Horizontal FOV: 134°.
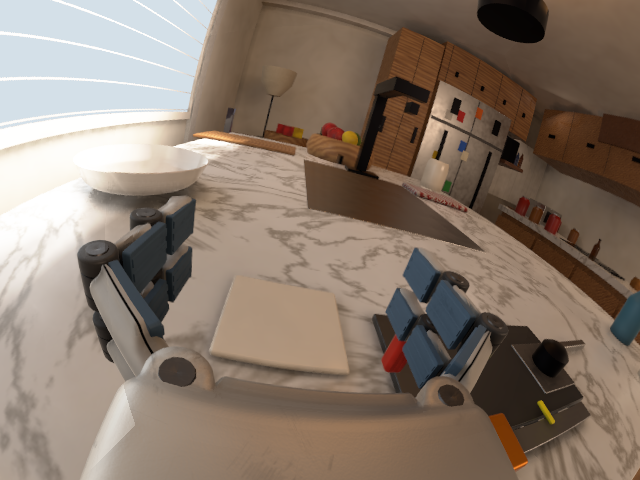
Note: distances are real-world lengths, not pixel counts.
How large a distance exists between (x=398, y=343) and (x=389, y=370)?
0.026m

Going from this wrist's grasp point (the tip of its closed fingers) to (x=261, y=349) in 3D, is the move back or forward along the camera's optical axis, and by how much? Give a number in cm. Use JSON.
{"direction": "forward", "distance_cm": 8.2}

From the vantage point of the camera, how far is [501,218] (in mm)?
3496

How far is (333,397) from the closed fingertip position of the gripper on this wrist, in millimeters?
99

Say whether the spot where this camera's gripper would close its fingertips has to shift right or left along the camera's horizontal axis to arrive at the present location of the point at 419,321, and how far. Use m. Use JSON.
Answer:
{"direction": "right", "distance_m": 0.064}

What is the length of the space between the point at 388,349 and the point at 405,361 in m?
0.016

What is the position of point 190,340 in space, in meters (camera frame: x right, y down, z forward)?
(-0.120, 0.093, 0.221)

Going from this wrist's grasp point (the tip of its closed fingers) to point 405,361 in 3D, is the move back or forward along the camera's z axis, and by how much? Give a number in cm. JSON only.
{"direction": "forward", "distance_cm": 3.4}

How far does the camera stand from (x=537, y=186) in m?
3.956

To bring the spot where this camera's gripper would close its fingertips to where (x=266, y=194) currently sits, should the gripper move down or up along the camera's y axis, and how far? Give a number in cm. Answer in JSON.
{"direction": "up", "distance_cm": 12.8}

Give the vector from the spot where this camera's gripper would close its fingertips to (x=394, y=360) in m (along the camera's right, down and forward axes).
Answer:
(0.065, 0.076, 0.033)

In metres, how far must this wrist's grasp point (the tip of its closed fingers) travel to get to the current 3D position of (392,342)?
0.099

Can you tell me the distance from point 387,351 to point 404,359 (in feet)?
0.050

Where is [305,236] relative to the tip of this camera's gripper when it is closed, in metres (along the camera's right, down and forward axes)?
(-0.016, -0.019, 0.357)

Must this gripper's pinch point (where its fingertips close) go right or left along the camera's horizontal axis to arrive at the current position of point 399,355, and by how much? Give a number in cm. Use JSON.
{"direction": "right", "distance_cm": 6.8}

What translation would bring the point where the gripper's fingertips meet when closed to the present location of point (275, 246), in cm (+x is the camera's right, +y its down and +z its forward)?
(-6.1, -0.2, 29.0)

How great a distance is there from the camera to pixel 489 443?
3.9 cm

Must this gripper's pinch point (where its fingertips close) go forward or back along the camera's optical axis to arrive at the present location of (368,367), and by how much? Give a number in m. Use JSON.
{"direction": "forward", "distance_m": 0.103}

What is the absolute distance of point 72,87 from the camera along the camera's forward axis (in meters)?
0.622

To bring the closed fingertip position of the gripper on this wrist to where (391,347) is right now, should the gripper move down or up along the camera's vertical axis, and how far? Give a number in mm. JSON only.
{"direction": "down", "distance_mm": 67}
